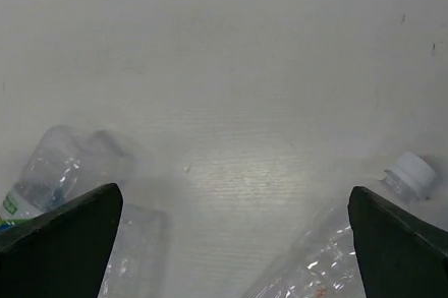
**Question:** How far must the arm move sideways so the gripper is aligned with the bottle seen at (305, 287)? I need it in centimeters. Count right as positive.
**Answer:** 5.3

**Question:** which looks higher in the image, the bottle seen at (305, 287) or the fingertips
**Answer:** the fingertips

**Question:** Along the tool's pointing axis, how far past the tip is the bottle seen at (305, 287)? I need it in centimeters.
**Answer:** 4.2

